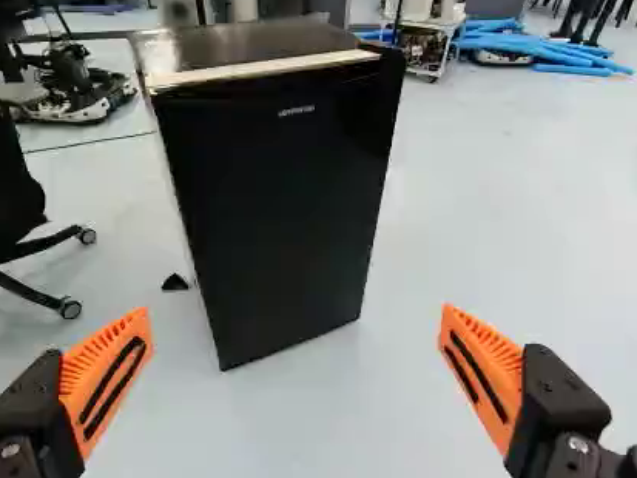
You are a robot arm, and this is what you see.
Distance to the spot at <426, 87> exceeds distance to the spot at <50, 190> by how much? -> Around 1.18 m
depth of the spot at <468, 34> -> Around 3.32 m
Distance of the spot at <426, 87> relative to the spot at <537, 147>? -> Around 1.05 m
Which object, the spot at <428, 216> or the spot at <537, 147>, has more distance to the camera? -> The spot at <537, 147>
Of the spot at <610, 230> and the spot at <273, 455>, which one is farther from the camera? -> The spot at <610, 230>
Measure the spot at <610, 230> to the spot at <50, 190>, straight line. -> Around 2.57 m
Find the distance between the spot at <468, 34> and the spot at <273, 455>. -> Around 3.66 m
